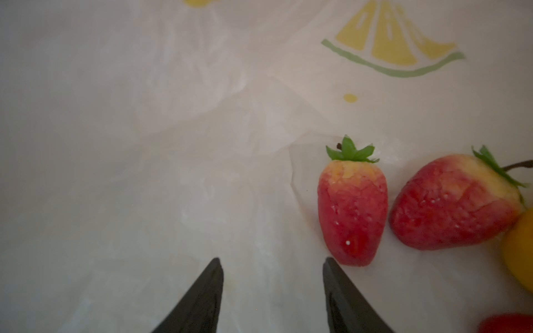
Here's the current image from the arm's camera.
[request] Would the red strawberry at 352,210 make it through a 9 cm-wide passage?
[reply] Yes.
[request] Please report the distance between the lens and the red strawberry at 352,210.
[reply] 12.7 cm.
